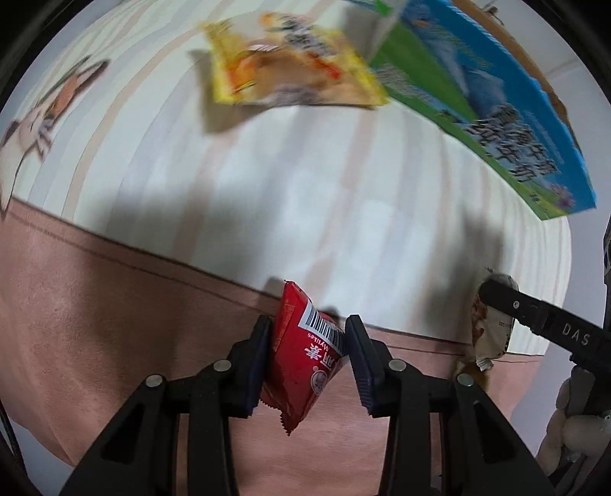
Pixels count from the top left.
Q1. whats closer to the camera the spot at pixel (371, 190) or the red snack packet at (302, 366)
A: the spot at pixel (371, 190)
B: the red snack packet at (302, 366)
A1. B

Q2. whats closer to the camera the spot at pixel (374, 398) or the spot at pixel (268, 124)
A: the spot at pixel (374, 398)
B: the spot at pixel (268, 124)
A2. A

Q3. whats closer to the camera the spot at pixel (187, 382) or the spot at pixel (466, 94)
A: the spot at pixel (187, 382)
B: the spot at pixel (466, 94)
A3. A

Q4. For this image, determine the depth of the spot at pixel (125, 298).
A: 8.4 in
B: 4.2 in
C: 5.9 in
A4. B

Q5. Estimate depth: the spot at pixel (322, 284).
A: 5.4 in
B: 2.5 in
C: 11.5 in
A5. A

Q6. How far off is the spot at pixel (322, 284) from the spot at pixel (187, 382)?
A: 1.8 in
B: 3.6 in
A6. B

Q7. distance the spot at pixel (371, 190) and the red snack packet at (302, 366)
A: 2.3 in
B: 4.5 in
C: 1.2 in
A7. B

